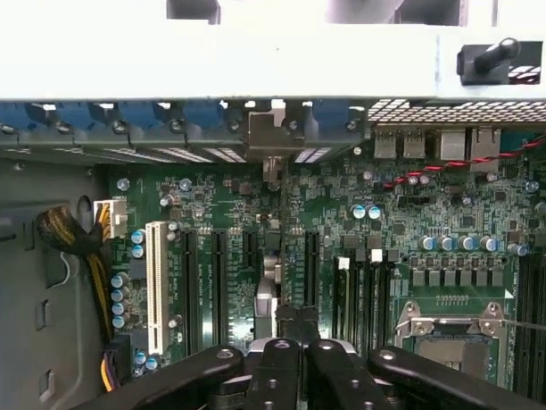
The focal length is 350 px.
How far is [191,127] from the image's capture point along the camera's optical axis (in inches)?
4.87

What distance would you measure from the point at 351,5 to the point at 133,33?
0.207m

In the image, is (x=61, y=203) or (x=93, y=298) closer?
(x=61, y=203)

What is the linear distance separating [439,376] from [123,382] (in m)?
0.208

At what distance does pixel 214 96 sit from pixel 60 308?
0.175 meters

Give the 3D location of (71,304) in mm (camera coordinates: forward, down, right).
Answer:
(206, 59, -119)

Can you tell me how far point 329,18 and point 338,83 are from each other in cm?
19.1

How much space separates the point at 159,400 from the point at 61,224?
12.2 cm

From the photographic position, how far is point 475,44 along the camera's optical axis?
0.082 m

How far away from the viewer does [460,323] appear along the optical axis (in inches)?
8.95

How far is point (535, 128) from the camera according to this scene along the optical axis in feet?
0.669

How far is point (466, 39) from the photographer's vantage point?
8.2 cm

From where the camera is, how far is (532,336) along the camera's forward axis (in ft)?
0.771

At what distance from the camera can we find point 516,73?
0.273ft

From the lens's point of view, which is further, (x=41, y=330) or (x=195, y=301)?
(x=195, y=301)

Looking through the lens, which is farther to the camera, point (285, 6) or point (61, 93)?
point (285, 6)

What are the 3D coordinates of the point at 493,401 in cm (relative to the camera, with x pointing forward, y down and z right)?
(7.8, 4.5, 5.0)

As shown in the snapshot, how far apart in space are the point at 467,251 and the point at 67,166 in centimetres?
25.6

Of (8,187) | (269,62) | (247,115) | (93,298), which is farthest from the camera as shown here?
(93,298)

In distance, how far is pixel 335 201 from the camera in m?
0.234

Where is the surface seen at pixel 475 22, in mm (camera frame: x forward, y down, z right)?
(248, -129, 143)

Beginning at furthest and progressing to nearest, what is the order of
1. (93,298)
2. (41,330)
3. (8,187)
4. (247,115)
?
1. (93,298)
2. (41,330)
3. (8,187)
4. (247,115)

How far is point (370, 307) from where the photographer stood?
0.233 meters
